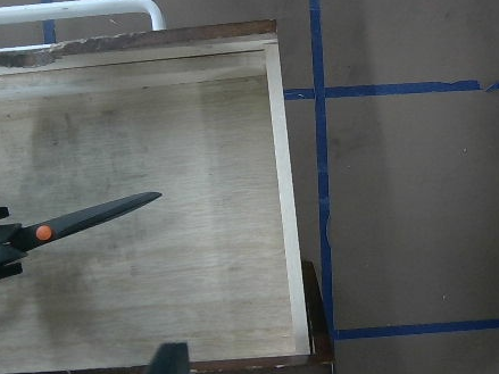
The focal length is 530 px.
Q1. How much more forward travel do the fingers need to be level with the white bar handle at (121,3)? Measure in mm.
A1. 204mm

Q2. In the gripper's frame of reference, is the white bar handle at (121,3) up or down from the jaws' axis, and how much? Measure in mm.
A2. 140mm up

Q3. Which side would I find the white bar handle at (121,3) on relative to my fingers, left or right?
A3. left

